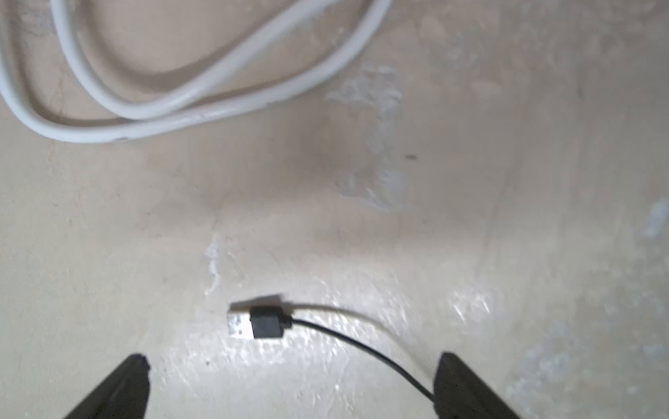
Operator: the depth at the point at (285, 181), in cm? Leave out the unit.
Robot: 15.8
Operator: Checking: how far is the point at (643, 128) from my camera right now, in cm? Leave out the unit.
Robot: 15.5
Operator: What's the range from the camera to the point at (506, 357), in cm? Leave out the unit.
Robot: 17.2
